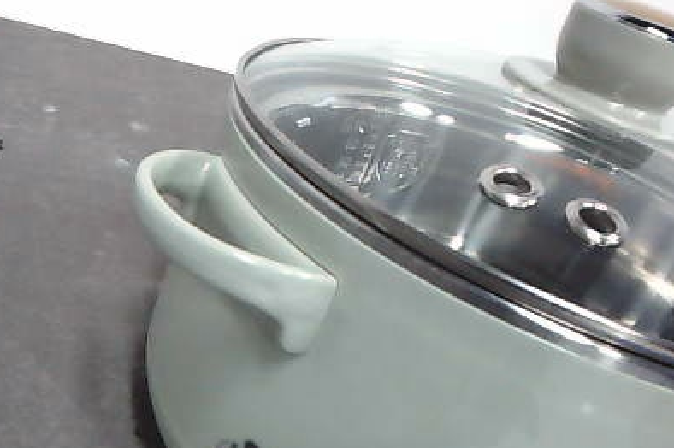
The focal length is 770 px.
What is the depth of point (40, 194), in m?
0.450
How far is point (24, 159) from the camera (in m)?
0.479
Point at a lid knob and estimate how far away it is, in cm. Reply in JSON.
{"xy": [625, 52], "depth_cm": 23.4}
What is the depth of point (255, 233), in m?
0.224
